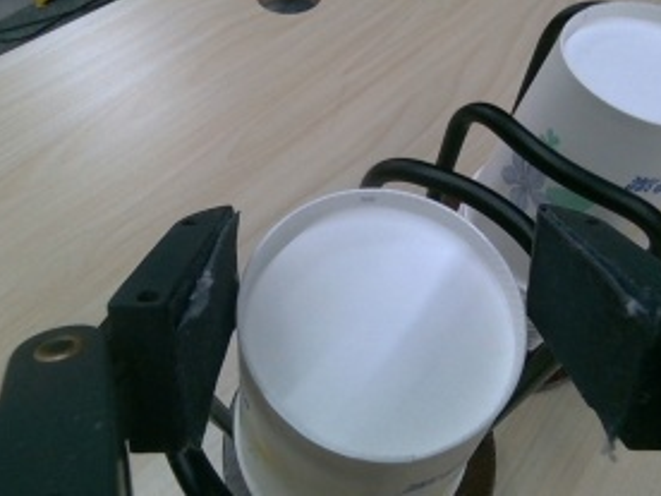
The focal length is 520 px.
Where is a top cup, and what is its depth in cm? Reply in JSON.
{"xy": [381, 329], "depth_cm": 8.4}
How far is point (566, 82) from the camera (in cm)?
14.0
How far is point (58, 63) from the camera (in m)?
0.342
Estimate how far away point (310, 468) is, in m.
0.080
